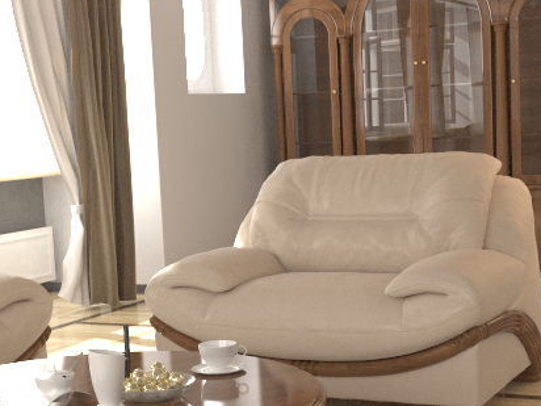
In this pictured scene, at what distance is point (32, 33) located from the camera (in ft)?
21.2

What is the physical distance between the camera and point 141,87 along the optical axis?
7.24 metres

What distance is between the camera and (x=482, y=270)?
3.94 meters

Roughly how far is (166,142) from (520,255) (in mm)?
3388

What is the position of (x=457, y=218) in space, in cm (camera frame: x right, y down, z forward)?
(70, 6, 436)

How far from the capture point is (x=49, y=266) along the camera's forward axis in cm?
750

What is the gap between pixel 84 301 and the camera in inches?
268

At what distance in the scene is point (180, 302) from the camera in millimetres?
4264

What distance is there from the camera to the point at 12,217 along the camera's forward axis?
735 centimetres

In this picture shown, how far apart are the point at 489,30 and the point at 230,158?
1.92 m

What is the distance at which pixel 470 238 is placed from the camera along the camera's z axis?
4.35 m

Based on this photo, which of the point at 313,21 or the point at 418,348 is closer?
the point at 418,348

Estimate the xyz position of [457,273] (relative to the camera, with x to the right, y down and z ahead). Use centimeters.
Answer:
(62, 23, 384)

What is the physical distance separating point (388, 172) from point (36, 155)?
3.53 m

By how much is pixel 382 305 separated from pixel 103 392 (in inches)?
58.8

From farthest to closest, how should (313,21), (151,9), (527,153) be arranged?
(313,21) → (527,153) → (151,9)

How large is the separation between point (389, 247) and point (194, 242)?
3.32 metres

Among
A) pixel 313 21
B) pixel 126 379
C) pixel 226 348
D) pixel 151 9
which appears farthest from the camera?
pixel 313 21

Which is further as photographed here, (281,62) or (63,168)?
(281,62)

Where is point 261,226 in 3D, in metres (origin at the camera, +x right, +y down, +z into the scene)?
(-0.03, 0.10, 4.72)

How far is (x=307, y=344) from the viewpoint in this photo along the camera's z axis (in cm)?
404

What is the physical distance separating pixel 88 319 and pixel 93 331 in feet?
1.29

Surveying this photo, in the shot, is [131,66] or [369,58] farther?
[369,58]
